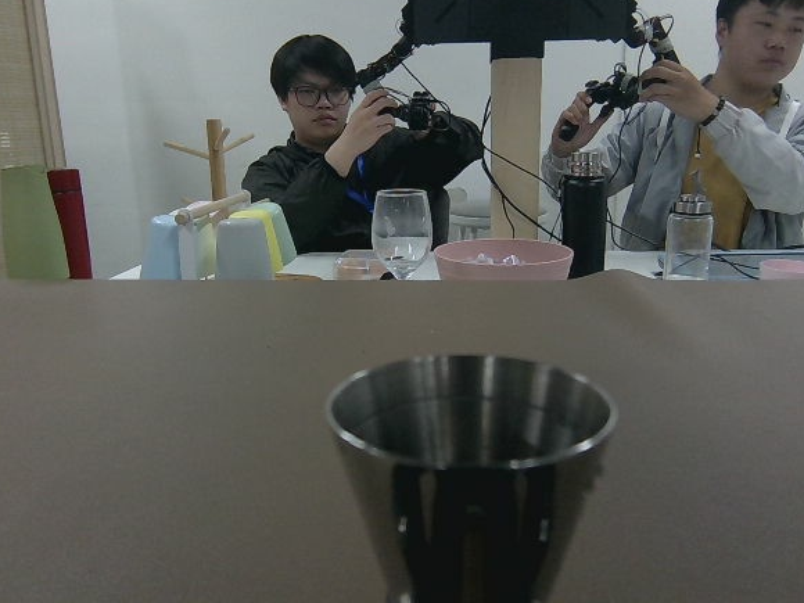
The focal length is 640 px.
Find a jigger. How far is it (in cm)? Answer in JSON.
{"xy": [474, 516], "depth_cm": 17.0}
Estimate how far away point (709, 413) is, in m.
0.391
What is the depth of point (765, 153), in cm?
125.6
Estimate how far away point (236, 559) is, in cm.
27.0
